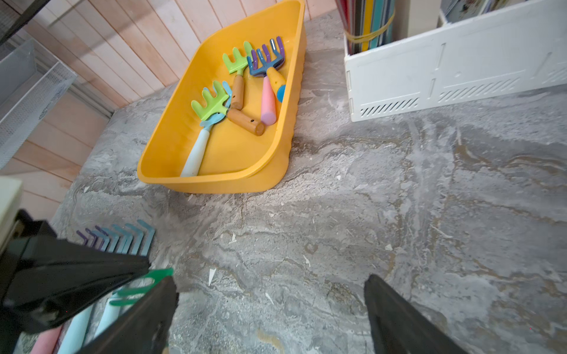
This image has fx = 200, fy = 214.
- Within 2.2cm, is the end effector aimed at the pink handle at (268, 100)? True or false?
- false
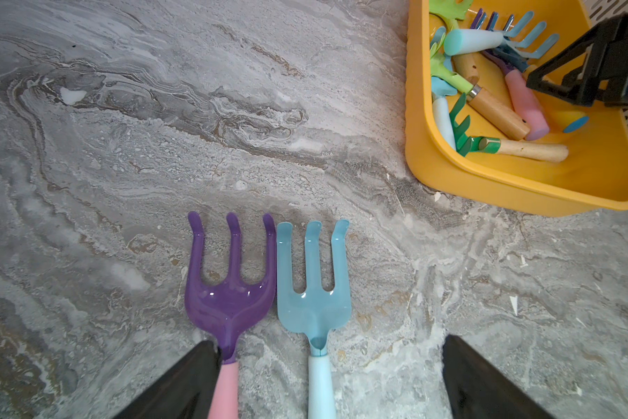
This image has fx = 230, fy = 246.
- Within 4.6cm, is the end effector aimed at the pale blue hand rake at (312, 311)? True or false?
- false
